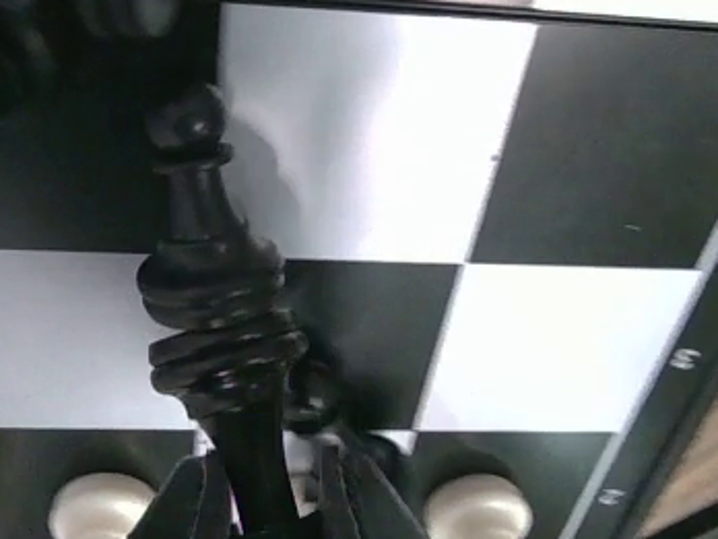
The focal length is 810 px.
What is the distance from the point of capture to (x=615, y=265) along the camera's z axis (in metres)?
0.11

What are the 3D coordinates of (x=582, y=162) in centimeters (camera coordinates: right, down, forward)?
(2.6, -1.3, 9.6)

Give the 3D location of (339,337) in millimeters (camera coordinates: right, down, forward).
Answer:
(-3, 9, 108)

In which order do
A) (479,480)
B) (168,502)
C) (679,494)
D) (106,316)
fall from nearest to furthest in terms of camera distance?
(168,502), (106,316), (479,480), (679,494)

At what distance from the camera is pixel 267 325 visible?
8.8cm

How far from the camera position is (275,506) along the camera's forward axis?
9.1 cm

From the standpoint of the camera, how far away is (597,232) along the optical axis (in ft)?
0.34

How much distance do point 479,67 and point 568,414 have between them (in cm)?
6.1

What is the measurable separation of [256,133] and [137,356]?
1.45 inches

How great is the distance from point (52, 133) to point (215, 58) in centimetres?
1.9

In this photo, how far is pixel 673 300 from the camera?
11.4 centimetres

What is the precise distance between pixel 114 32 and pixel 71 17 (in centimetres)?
1.2

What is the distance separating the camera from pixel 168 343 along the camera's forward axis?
88 millimetres

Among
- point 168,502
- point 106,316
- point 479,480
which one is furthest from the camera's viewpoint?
point 479,480

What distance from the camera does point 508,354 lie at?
11.5 centimetres

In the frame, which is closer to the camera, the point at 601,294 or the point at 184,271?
the point at 184,271

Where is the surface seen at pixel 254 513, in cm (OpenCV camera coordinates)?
(-1.2, 2.7, 9.0)

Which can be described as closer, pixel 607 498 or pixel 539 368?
pixel 539 368

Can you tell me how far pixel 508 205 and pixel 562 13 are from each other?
2.4cm

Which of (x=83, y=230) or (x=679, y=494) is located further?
(x=679, y=494)

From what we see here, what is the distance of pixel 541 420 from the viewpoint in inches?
4.95

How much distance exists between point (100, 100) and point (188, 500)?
0.04 m

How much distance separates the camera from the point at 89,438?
0.374 ft
